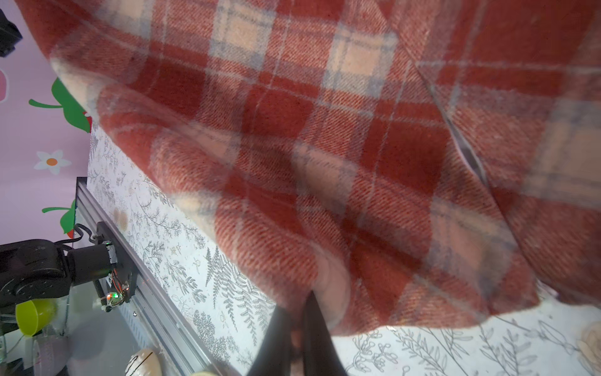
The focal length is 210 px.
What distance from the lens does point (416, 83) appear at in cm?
13.0

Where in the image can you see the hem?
[438,316]

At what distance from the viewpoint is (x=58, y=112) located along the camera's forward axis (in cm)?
52.2

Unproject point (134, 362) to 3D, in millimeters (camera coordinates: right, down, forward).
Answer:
(-249, 256, 322)

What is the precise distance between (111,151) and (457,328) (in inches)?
24.12

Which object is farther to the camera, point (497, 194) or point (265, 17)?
point (265, 17)

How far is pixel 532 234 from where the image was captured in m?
0.108

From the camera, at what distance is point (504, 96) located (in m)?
0.106

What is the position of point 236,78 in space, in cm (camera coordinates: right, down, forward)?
(-5.1, -8.2, 17.7)

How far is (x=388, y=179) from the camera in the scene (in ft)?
0.463

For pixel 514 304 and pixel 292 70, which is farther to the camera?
pixel 292 70

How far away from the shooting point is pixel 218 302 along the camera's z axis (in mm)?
264

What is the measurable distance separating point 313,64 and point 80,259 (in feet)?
1.661

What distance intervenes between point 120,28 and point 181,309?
0.326 m

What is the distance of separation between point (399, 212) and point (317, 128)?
0.081 metres

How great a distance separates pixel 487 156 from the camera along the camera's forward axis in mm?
112

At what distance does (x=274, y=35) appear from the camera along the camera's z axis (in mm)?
169

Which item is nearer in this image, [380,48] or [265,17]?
[380,48]
